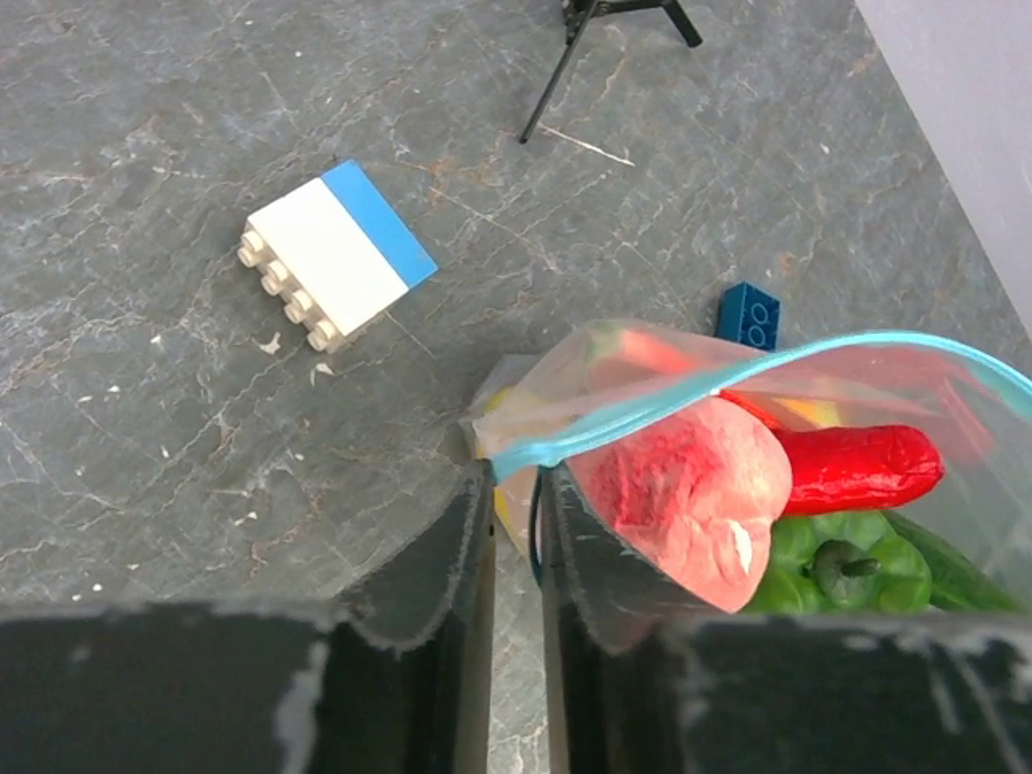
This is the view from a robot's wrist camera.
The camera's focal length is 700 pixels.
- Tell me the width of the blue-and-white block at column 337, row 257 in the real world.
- 65 mm
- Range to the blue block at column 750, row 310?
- 431 mm
